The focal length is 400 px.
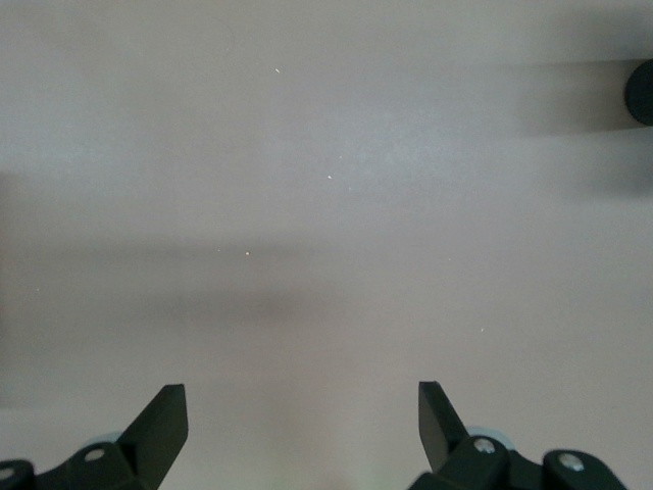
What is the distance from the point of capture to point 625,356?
637 mm

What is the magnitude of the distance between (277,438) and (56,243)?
0.48 meters

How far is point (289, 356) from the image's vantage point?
0.64 metres

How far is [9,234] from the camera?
0.61 meters

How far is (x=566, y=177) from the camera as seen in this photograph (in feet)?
1.95

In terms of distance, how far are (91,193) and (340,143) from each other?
391 millimetres

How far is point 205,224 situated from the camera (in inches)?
24.08

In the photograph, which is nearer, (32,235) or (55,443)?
(32,235)

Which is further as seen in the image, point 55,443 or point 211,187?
point 55,443

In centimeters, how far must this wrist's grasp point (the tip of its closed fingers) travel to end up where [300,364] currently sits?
50.0

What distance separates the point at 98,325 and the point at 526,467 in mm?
688

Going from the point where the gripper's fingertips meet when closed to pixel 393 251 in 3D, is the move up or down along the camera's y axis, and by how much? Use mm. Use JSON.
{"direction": "up", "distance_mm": 52}

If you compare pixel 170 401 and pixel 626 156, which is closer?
pixel 170 401

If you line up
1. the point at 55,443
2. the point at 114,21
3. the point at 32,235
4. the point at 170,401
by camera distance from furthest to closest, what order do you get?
the point at 55,443 > the point at 32,235 > the point at 114,21 > the point at 170,401

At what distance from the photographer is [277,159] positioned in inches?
23.48

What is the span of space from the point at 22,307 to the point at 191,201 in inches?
13.05

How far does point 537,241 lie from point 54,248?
0.76 meters

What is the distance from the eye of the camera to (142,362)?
646mm

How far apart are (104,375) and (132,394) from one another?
0.182 ft

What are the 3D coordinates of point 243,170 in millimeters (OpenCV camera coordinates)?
(-130, -115, 599)

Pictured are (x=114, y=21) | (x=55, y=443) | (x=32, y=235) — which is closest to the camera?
(x=114, y=21)

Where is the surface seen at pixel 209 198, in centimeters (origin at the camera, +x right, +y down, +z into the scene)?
(-18.3, -7.4, 60.6)

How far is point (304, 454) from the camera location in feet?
2.20

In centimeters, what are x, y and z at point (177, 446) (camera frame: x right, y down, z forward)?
(-5.5, 7.3, 14.3)

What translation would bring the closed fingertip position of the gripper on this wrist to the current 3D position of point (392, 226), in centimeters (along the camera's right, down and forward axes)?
(10.8, -9.1, 44.6)

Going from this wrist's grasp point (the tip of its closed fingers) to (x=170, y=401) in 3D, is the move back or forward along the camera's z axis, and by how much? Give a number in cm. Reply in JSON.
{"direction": "back", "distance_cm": 2.2}

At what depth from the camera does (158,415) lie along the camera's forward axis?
0.13m
